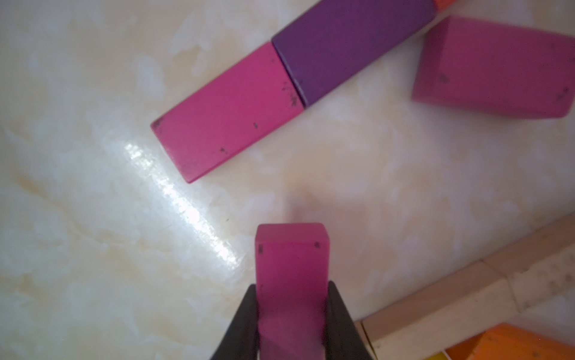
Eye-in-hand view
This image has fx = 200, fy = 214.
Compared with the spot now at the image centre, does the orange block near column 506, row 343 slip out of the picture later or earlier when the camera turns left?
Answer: earlier
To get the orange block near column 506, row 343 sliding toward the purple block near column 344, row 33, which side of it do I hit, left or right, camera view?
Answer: right
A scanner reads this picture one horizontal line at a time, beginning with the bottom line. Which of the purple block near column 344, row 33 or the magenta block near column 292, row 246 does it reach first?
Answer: the magenta block
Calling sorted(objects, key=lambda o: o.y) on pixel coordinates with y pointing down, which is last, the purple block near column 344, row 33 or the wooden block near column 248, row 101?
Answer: the wooden block
